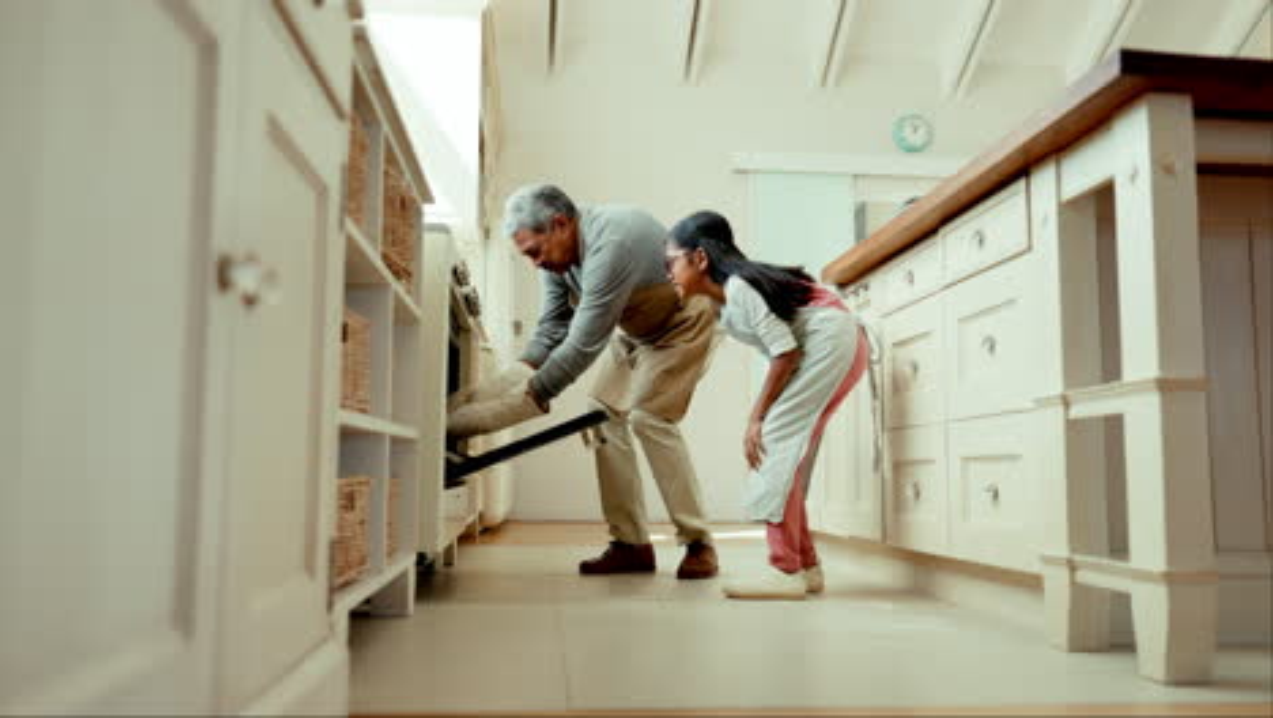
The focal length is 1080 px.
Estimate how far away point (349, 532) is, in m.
1.765
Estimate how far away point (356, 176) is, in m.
1.779
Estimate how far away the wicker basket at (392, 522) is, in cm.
221.1
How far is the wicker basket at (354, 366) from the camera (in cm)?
178.8
